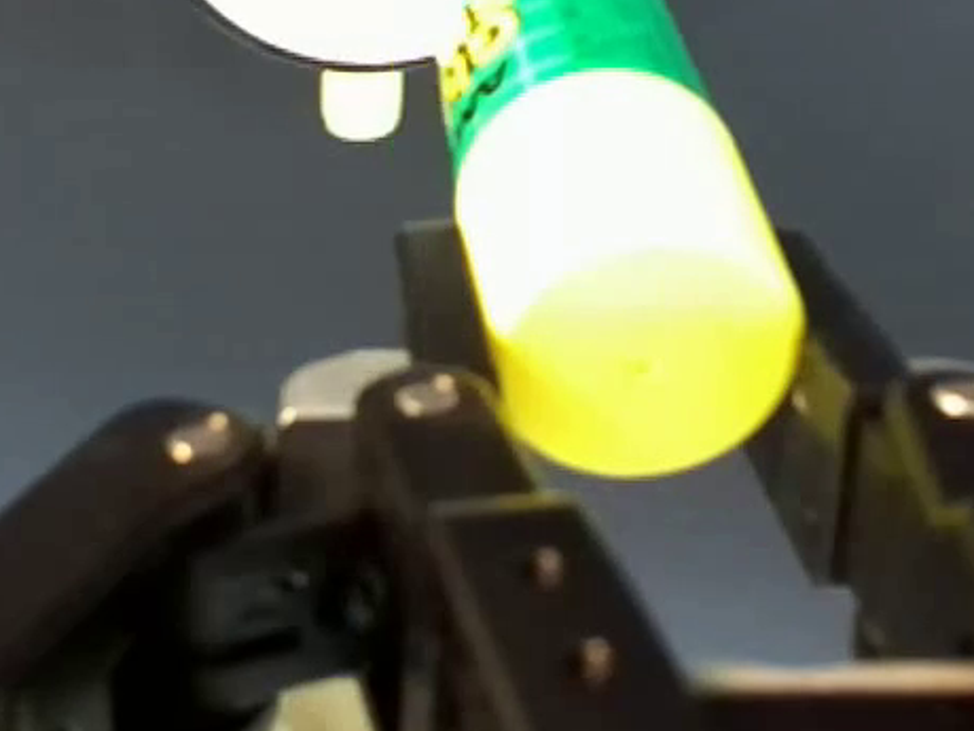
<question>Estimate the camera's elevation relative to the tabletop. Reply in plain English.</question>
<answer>The camera is at 37.4cm.</answer>
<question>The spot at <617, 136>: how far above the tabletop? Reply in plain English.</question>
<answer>Its height is 24.1cm.</answer>
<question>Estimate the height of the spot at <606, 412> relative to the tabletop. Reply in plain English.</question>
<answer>It's 25.9cm up.</answer>
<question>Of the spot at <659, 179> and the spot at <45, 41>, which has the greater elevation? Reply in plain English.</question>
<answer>It's the spot at <659, 179>.</answer>
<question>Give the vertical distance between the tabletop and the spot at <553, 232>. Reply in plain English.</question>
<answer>Its height is 25.2cm.</answer>
